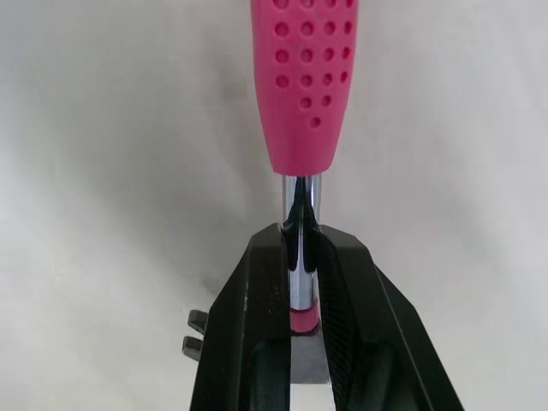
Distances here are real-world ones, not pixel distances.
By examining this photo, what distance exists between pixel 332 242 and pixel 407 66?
0.061 m

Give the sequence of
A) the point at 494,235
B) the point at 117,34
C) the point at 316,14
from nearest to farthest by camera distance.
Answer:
the point at 316,14 → the point at 117,34 → the point at 494,235

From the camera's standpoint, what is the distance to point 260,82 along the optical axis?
0.075m

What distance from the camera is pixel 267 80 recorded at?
0.073 m

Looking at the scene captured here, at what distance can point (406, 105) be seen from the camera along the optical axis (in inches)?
4.12

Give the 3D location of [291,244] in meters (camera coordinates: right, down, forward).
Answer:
(0.005, 0.010, 0.093)

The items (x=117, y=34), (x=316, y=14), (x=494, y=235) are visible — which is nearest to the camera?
(x=316, y=14)

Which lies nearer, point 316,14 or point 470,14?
point 316,14

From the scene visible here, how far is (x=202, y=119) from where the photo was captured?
0.104m

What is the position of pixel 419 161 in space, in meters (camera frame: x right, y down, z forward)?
(0.049, -0.016, 0.112)

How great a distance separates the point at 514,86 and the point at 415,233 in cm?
5.6

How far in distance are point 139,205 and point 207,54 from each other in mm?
54

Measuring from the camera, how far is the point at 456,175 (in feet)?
0.373

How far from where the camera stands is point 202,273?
123mm

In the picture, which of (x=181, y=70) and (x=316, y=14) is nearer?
(x=316, y=14)

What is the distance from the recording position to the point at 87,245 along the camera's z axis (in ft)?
0.393

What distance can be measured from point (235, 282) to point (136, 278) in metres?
0.071

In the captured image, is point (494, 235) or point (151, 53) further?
point (494, 235)

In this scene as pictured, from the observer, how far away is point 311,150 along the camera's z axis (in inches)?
3.20

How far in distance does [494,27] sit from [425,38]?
2.1 cm

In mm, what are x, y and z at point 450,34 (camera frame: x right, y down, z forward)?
(52, -52, 98)

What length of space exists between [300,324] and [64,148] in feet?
0.307

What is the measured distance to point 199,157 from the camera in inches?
4.25
